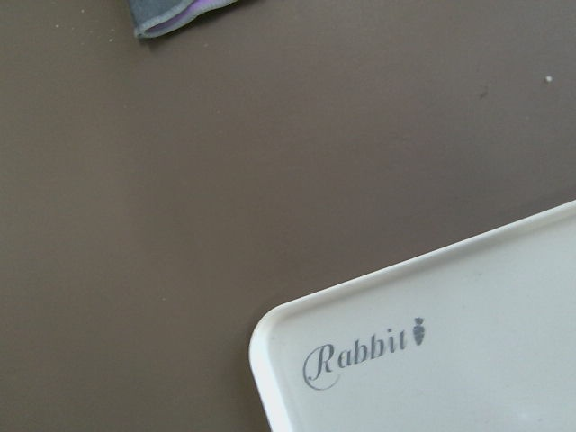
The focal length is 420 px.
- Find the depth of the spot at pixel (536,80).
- about 26.0 centimetres
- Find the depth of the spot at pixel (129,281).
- about 32.3 centimetres
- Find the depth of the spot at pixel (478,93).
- about 26.8 centimetres
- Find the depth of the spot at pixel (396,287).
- about 27.2 centimetres
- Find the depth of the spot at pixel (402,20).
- about 28.2 centimetres
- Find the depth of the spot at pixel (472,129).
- about 26.8 centimetres
